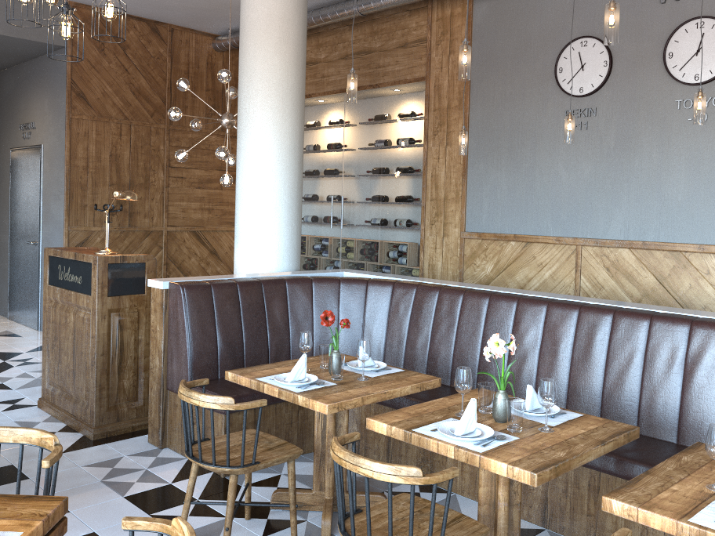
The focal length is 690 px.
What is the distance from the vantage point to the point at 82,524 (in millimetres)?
3678

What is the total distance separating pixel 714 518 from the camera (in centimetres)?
219

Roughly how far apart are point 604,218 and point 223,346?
3.66 meters

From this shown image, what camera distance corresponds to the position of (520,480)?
8.38 ft

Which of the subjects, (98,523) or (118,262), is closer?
(98,523)

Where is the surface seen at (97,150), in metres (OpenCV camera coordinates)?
(-3.23, -1.46, 8.54)

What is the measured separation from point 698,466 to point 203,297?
3.16 m

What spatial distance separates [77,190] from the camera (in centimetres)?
841

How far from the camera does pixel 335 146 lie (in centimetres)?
888

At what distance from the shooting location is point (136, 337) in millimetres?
5145

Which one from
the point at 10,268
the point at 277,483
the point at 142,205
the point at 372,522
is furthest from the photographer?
the point at 10,268

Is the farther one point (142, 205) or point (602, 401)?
point (142, 205)

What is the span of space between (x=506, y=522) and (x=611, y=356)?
1.38m

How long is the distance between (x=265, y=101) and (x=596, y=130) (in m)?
3.03

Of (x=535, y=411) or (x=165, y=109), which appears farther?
(x=165, y=109)

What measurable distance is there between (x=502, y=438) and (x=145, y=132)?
739 centimetres

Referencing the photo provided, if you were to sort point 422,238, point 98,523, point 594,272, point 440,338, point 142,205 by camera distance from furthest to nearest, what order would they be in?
point 142,205, point 422,238, point 594,272, point 440,338, point 98,523

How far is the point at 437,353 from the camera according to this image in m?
4.85

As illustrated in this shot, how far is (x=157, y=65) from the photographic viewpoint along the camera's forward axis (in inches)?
354

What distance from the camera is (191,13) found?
853cm

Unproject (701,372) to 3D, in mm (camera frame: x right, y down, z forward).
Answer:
(1780, 540, 3647)

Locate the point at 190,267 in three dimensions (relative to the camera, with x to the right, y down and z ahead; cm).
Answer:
(-232, -1, 961)

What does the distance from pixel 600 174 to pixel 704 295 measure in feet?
4.53
